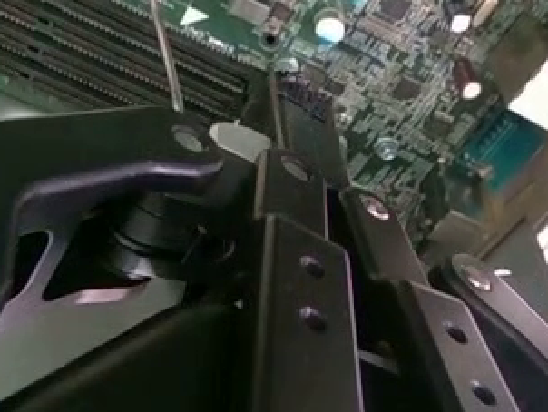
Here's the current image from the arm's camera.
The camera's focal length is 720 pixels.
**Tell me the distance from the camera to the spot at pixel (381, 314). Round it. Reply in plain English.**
The spot at pixel (381, 314) sits 10 cm from the camera.

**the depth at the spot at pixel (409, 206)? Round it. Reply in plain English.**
Relative to the camera, the spot at pixel (409, 206) sits at a depth of 25 cm.

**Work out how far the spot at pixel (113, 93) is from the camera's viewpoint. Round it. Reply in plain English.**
In this image, the depth of the spot at pixel (113, 93) is roughly 22 cm.

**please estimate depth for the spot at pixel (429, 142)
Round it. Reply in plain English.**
The spot at pixel (429, 142) is at a depth of 23 cm.

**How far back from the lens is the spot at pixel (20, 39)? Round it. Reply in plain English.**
The distance between the lens and the spot at pixel (20, 39) is 21 cm.

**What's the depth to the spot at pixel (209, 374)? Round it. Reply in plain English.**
The spot at pixel (209, 374) lies at roughly 8 cm from the camera.

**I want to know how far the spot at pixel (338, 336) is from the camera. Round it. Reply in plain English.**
From the look of it, the spot at pixel (338, 336) is 9 cm from the camera.

